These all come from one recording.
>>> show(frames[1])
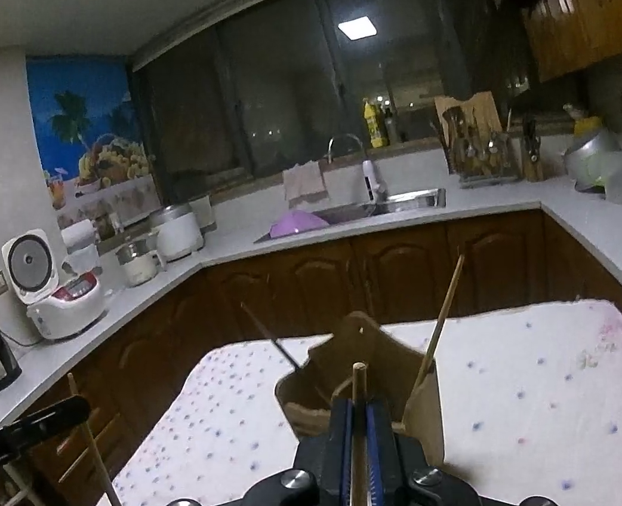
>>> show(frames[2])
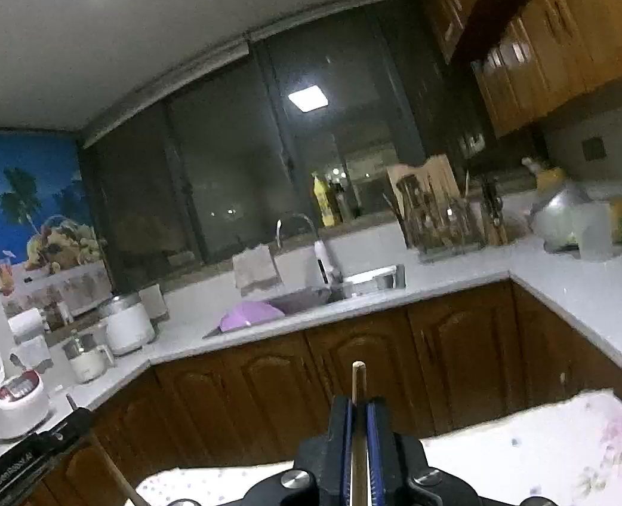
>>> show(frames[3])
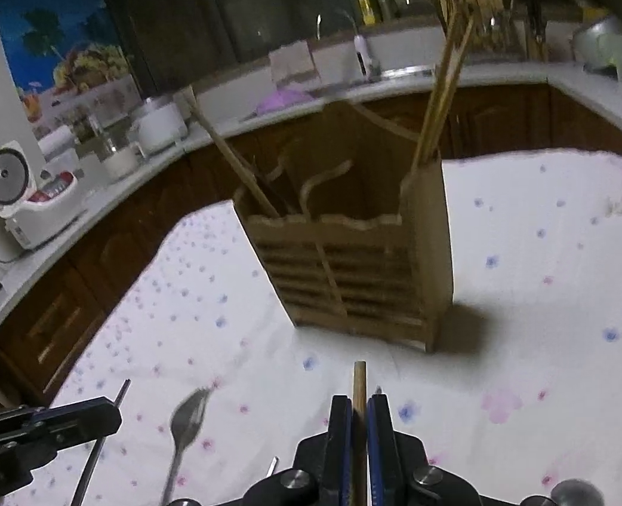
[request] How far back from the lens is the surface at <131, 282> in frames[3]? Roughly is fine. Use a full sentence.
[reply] From where the picture was taken, the surface at <131, 282> in frames[3] is about 1199 millimetres away.
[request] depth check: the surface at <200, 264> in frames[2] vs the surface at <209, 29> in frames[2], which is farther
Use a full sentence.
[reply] Looking at the surface at <200, 264> in frames[2] and the surface at <209, 29> in frames[2], the one further back is the surface at <200, 264> in frames[2].
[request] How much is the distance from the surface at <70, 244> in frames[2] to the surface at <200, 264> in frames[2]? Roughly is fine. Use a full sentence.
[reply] Measured in 3D, the distance from the surface at <70, 244> in frames[2] to the surface at <200, 264> in frames[2] is 858 millimetres.
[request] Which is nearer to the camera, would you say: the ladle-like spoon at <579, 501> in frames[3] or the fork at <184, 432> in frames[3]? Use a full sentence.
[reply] Between the ladle-like spoon at <579, 501> in frames[3] and the fork at <184, 432> in frames[3], the lens is nearest to the ladle-like spoon.
